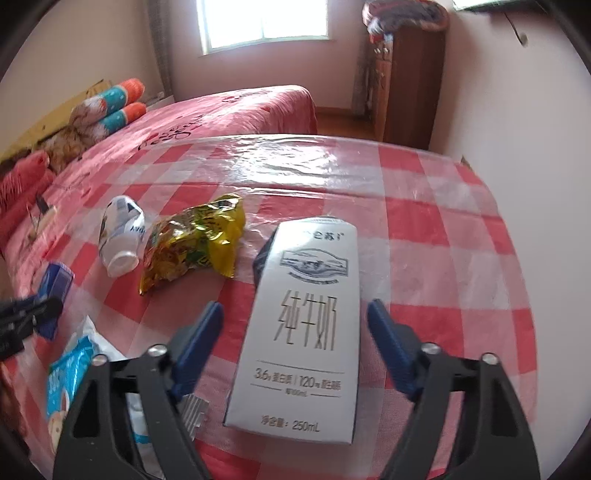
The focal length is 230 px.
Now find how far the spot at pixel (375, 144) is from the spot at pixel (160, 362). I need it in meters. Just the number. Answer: 0.322
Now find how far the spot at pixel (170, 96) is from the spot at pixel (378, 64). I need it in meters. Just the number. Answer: 2.283
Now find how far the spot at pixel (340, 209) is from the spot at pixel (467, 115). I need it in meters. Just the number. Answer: 0.989
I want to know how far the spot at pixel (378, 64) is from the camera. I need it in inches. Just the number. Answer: 49.9
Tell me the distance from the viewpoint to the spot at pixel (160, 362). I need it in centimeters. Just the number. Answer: 6.1
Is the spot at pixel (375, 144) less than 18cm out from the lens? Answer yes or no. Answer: No.
